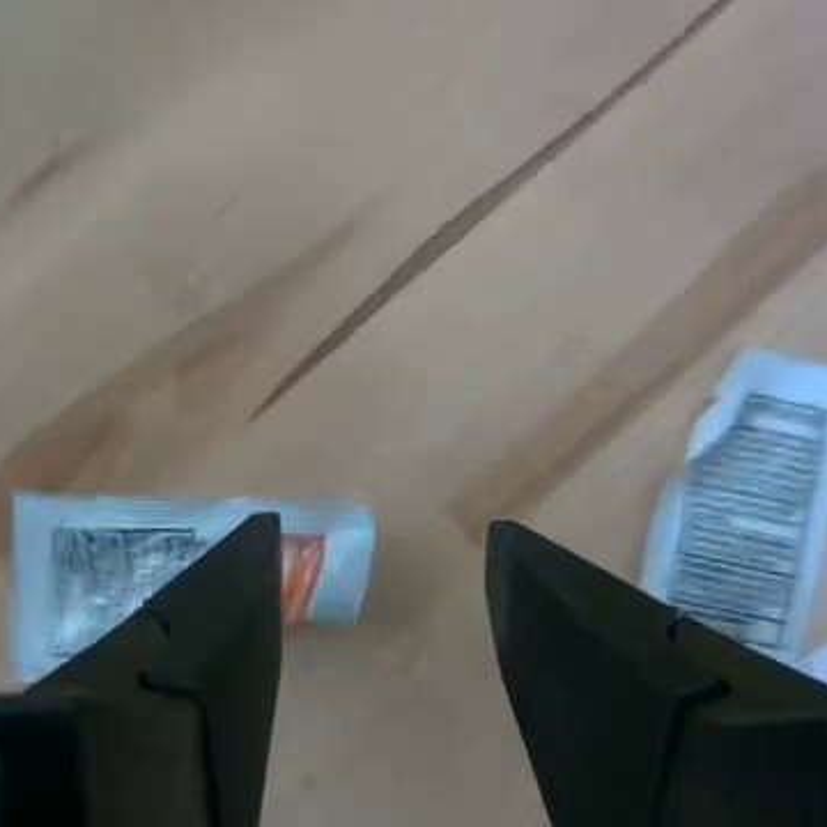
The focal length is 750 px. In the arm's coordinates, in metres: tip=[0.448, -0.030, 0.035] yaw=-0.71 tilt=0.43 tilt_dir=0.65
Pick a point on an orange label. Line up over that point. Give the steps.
Orange label: pixel (304, 547)
Where the gripper would land: (371, 539)
Error right in the picture ≈ -0.011 m
Error up in the picture ≈ -0.002 m
Picture right, in the arm's axes = (cos(yaw), sin(yaw)) = (cos(-0.71), sin(-0.71)) = (0.758, -0.652)
Picture up, in the arm's axes = (-sin(yaw), cos(yaw)) = (0.652, 0.758)
Move = error right · picture right + error up · picture up = -0.011 · (0.758, -0.652) + (-0.002) · (0.652, 0.758) = (-0.010, 0.006) m
New position = tip + move = (0.448, -0.030) + (-0.010, 0.006) = (0.438, -0.024) m
Distance to move = √((-0.010)² + 0.006²) = 0.012 m
Lined up before moving (within 0.02 m)? 0.012 < 0.02, so yes
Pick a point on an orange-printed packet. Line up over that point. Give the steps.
Orange-printed packet: pixel (104, 547)
Where the gripper would land: (371, 539)
Error right in the picture ≈ -0.045 m
Error up in the picture ≈ -0.001 m
Picture right, in the arm's axes = (cos(yaw), sin(yaw)) = (cos(-0.71), sin(-0.71)) = (0.758, -0.652)
Picture up, in the arm's axes = (-sin(yaw), cos(yaw)) = (0.652, 0.758)
Move = error right · picture right + error up · picture up = -0.045 · (0.758, -0.652) + (-0.001) · (0.652, 0.758) = (-0.035, 0.029) m
New position = tip + move = (0.448, -0.030) + (-0.035, 0.029) = (0.413, -0.001) m
Distance to move = √((-0.035)² + 0.029²) = 0.045 m
Lined up before moving (within 0.02 m)? 0.045 ≥ 0.02, so no
